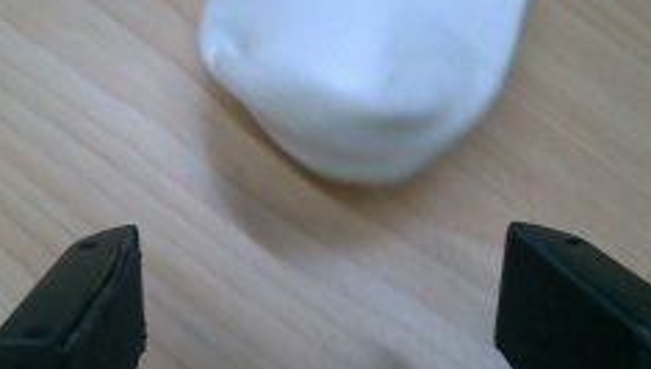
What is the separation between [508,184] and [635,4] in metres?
0.085

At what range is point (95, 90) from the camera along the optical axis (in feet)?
0.476

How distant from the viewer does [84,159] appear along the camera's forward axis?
0.441ft

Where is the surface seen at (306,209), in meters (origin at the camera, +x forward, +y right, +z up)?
(0.138, -0.005, -0.006)

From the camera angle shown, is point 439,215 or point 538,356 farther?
point 439,215

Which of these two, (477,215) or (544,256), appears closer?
(544,256)

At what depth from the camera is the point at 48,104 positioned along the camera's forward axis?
140 millimetres

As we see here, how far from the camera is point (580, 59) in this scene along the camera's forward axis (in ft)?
0.585

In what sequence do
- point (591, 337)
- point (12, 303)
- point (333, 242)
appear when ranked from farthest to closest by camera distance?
point (333, 242), point (12, 303), point (591, 337)

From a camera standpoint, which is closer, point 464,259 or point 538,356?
point 538,356

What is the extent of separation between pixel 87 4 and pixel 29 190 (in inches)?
2.30

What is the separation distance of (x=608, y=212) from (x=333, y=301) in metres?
0.073

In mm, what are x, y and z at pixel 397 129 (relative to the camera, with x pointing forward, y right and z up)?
(119, 14, 11)

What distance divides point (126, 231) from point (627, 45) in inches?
6.22

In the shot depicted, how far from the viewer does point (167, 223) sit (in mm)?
130

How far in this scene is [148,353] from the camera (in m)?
0.115

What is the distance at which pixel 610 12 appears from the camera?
19.1 centimetres

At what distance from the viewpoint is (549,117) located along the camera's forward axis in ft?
0.542

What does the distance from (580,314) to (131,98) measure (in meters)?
0.111

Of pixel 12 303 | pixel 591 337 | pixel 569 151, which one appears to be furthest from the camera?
pixel 569 151

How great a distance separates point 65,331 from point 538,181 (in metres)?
0.123

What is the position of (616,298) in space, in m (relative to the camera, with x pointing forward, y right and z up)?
(0.072, 0.033, -0.013)

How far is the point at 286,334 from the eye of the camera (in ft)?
0.399
